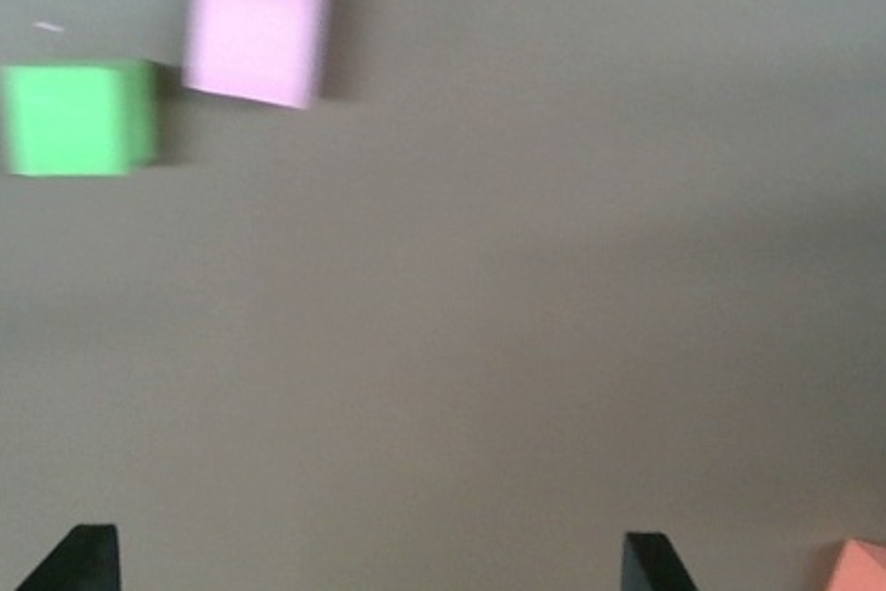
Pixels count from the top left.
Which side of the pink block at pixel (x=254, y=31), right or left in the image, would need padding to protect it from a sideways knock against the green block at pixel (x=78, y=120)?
left

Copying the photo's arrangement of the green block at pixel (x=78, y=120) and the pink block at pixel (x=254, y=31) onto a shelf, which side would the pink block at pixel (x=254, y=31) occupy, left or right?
right

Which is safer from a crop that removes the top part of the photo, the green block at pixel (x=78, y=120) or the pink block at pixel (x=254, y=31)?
the green block

